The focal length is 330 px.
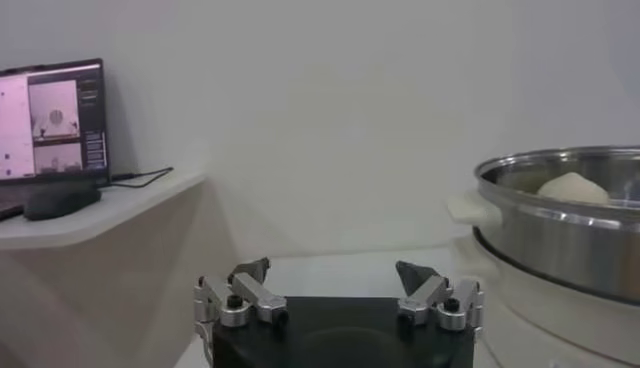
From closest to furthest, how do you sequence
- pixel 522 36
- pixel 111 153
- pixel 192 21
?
1. pixel 522 36
2. pixel 192 21
3. pixel 111 153

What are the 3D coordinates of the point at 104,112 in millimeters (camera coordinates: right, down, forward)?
(-440, -157, 667)

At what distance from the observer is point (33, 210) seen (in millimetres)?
436

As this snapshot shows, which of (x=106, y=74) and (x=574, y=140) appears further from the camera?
(x=106, y=74)

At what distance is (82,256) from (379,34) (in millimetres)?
834

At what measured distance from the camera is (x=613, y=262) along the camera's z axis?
239mm

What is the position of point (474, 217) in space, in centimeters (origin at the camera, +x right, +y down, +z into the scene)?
(15.5, 2.8, 32.9)

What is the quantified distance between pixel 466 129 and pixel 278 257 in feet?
1.56

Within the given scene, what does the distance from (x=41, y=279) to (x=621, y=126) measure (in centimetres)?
131.8

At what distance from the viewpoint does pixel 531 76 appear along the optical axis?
2.047ft

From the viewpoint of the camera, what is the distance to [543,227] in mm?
275

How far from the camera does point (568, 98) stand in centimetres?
62.5

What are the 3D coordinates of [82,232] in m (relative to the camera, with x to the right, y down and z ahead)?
(-0.282, 0.051, 0.388)

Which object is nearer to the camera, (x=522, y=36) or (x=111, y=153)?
(x=522, y=36)

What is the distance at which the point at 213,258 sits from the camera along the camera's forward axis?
0.75m

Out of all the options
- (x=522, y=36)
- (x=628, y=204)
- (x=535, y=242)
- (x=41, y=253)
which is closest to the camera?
(x=535, y=242)

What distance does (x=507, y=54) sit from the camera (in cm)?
62.0

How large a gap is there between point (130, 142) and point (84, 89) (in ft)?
0.43

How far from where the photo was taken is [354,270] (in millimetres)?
637

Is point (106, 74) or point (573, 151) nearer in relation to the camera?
point (573, 151)

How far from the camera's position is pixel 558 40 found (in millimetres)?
608

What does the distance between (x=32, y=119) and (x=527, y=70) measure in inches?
39.44

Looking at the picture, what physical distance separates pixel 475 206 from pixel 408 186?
0.34 meters
